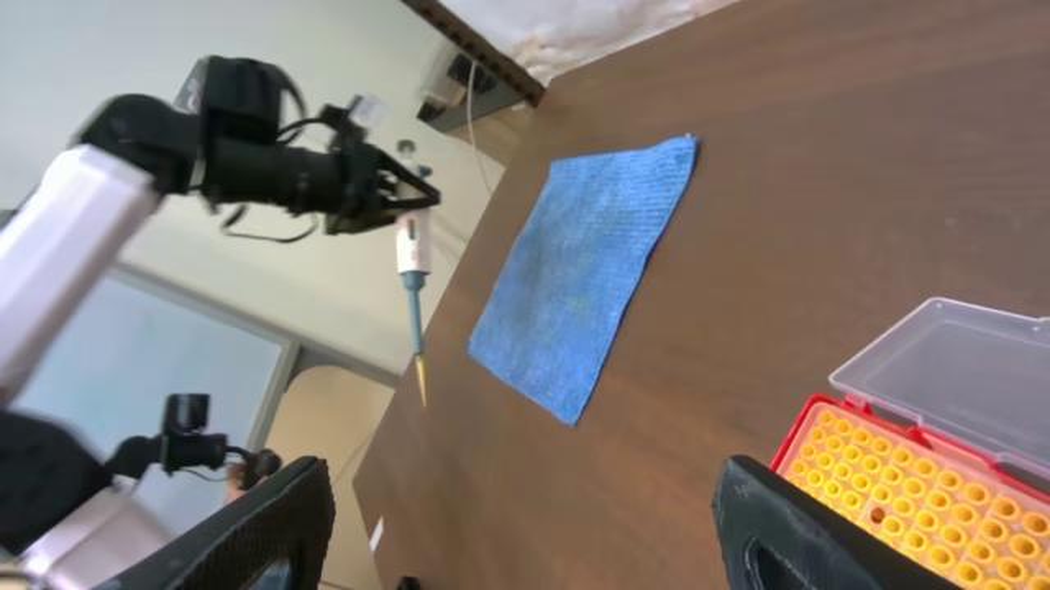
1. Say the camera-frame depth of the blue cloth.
61.4 centimeters
